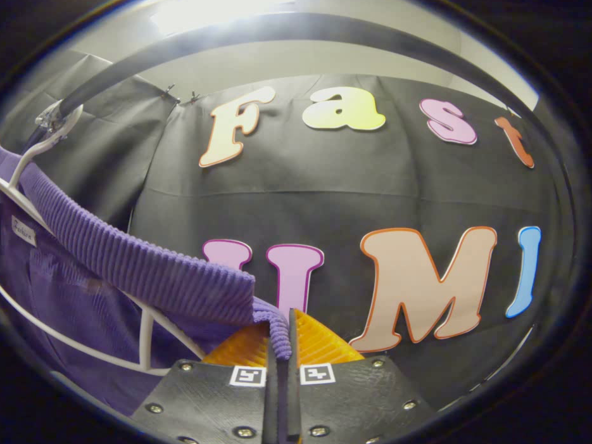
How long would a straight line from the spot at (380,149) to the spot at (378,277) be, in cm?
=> The actual distance between the spot at (380,149) and the spot at (378,277) is close to 33.4 centimeters.
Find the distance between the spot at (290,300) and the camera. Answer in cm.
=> The spot at (290,300) lies at roughly 39.8 centimeters from the camera.
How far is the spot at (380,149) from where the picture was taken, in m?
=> Looking through the camera, the spot at (380,149) is about 0.436 meters away.
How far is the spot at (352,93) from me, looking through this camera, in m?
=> From the viewpoint of this photo, the spot at (352,93) is 0.509 meters away.
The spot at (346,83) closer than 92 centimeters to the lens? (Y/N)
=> Y
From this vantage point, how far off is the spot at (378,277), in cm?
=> Along the camera's viewing axis, the spot at (378,277) is 34.9 centimeters out.
